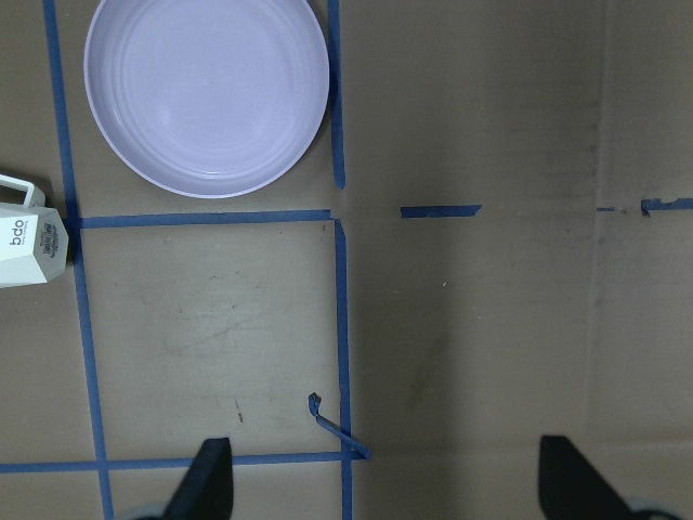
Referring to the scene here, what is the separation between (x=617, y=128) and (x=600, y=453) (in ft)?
1.05

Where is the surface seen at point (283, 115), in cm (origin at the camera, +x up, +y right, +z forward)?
(12.6, -5.9, 43.8)

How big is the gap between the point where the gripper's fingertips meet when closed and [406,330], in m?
0.32

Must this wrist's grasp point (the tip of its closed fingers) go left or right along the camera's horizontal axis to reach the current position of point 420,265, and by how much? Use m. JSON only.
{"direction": "right", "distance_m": 0.053}

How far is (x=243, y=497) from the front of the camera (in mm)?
506

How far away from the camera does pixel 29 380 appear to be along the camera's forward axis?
1.572 ft

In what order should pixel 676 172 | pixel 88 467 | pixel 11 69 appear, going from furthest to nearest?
pixel 88 467 > pixel 676 172 > pixel 11 69

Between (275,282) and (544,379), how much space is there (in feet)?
0.92

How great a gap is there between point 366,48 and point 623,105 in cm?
23.6

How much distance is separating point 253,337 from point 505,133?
0.980 feet

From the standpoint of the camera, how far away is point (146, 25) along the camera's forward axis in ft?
1.38

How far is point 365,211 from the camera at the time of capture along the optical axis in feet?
1.51

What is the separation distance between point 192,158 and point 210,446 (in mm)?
348

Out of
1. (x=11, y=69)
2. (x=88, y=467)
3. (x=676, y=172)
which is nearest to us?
(x=11, y=69)

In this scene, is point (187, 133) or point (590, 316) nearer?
point (187, 133)

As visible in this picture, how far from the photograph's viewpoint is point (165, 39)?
42.5cm

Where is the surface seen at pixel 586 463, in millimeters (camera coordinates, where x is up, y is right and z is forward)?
(-52, 60, 127)

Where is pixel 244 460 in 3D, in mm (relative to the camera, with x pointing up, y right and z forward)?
(-201, -107, 499)

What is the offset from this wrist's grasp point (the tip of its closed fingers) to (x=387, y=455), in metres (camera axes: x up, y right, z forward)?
(-0.139, 0.024, 0.342)

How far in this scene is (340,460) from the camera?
503 mm

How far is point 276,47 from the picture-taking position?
42.8cm

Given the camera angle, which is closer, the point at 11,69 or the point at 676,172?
the point at 11,69

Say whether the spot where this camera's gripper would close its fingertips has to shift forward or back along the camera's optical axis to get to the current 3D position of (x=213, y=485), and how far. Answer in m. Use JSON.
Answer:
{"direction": "back", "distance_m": 0.036}

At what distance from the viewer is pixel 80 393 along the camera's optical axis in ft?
1.58

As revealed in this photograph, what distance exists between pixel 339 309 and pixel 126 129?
0.24 meters

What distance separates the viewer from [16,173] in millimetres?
446

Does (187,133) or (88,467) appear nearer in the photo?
(187,133)
